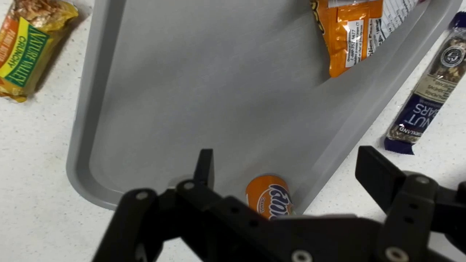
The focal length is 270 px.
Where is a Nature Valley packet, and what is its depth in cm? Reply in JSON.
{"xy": [27, 55], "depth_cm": 24.4}
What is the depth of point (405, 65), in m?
0.272
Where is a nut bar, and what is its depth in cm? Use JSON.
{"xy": [426, 92], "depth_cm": 28.9}
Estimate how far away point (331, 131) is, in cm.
32.2
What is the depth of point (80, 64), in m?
0.275
